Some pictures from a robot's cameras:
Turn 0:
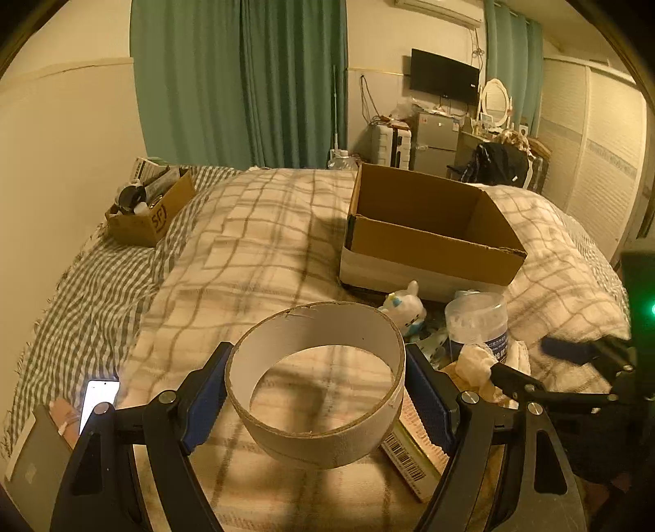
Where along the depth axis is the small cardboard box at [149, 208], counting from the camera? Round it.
17 in
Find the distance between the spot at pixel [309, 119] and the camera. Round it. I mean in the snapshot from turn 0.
78 in
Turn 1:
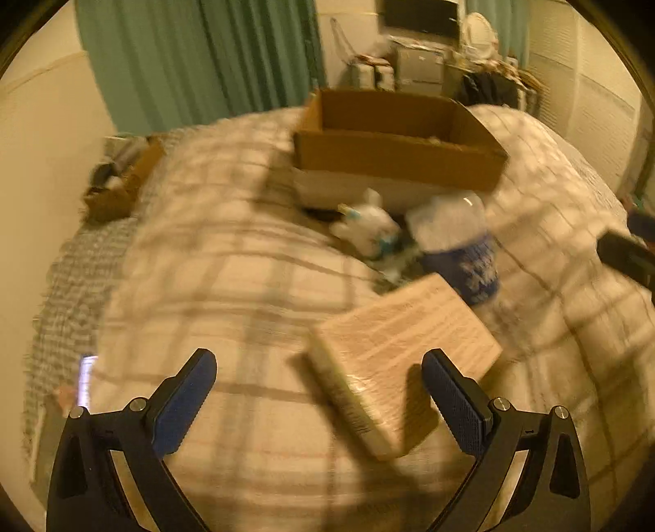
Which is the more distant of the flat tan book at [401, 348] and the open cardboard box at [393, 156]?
the open cardboard box
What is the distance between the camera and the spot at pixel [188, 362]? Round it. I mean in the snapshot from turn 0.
7 in
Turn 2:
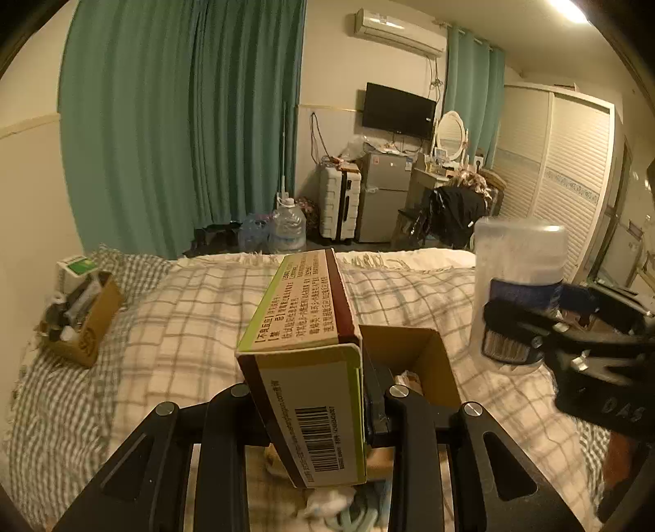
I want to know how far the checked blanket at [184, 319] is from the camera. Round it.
15 in
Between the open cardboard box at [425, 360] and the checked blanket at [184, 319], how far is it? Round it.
15 in
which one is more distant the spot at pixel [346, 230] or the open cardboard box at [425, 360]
the spot at pixel [346, 230]
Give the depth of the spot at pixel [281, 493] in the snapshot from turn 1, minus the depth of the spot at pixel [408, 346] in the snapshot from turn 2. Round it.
-11 in
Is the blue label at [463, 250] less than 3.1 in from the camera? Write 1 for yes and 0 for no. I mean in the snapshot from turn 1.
0
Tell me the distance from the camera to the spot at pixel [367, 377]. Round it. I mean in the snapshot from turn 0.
7 in
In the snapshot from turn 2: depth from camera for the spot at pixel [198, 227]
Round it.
84 in
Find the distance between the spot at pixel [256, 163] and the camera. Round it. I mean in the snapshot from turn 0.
87 in
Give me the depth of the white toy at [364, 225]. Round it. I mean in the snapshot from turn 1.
8 in
